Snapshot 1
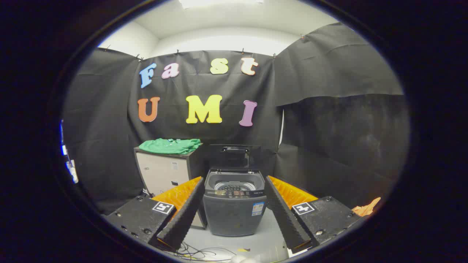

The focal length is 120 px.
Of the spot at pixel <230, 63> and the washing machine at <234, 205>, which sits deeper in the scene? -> the spot at pixel <230, 63>
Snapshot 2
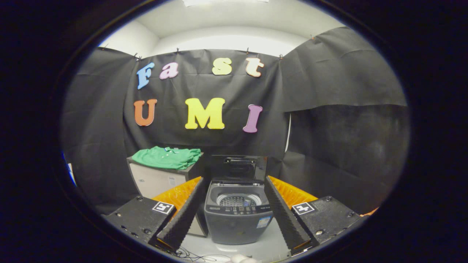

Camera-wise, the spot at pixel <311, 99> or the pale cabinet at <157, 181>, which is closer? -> the pale cabinet at <157, 181>
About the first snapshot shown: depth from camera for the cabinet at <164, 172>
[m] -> 0.507m
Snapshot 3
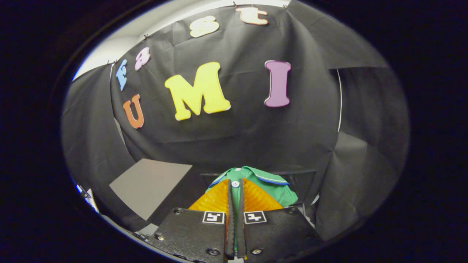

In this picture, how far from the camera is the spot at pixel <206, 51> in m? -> 0.450m
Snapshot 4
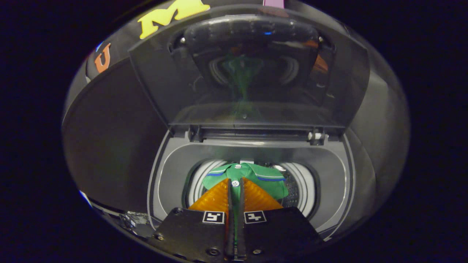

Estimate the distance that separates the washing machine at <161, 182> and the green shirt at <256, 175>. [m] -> 0.167m
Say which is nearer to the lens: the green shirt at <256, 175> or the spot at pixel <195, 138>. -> the green shirt at <256, 175>
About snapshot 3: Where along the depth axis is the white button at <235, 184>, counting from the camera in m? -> 0.129m
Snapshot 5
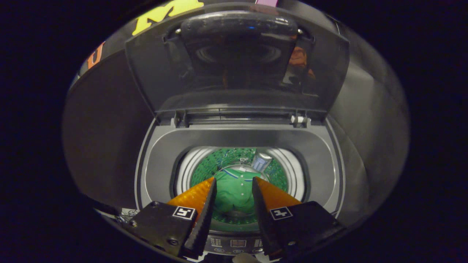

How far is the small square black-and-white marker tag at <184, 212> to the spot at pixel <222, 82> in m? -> 0.183m
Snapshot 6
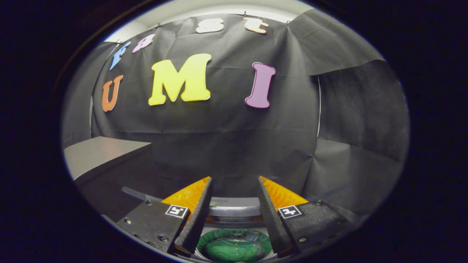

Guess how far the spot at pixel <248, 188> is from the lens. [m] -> 0.677m
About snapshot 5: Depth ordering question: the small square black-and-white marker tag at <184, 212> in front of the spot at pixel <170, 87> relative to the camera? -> yes
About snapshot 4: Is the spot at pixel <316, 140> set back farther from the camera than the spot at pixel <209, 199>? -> yes
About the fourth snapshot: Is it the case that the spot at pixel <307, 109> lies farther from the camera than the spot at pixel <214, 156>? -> no
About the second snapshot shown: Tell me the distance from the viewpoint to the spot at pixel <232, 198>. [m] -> 0.672m
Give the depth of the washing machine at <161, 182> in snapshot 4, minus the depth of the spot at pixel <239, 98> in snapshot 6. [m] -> -0.392m
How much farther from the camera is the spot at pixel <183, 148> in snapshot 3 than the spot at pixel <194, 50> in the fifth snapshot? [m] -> 0.630m
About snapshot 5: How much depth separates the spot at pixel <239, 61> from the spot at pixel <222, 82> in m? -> 0.027m
